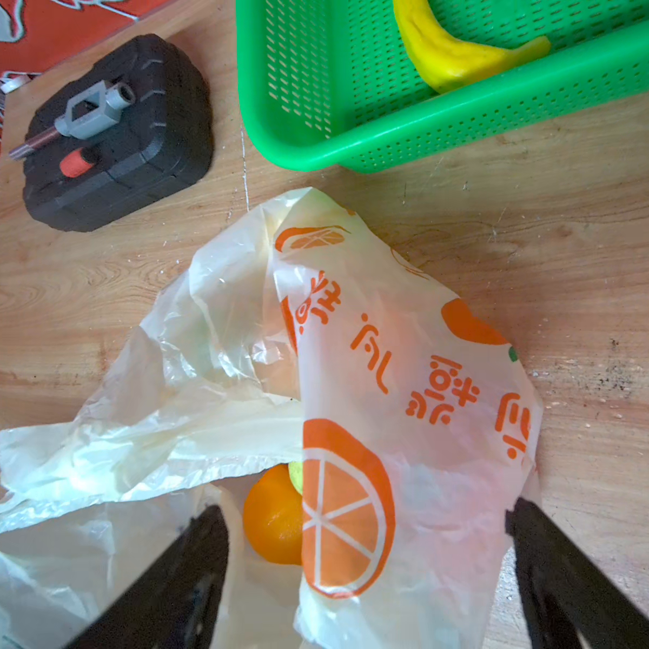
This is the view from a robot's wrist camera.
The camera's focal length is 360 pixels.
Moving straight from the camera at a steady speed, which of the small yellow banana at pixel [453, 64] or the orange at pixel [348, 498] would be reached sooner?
the orange
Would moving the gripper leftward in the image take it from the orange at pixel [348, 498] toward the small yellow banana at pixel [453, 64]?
no
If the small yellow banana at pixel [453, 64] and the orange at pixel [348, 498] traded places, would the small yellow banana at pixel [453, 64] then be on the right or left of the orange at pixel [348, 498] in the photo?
left
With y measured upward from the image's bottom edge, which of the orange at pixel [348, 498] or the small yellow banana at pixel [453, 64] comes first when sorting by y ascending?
the orange
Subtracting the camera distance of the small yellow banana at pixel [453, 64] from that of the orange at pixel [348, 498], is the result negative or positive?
negative
